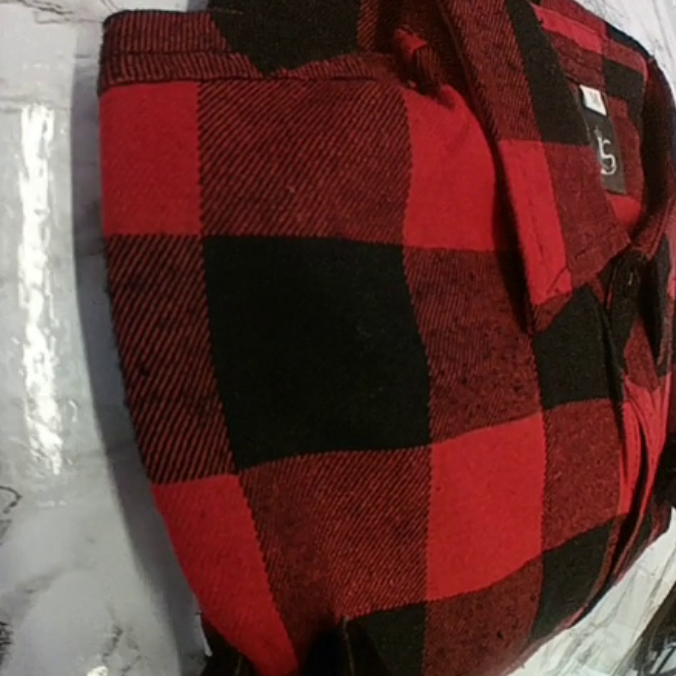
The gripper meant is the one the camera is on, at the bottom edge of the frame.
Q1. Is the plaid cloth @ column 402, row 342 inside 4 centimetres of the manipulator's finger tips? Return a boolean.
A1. False

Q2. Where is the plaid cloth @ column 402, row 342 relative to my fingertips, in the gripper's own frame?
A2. Right 1.9 centimetres, up 5.5 centimetres and forward 2.3 centimetres

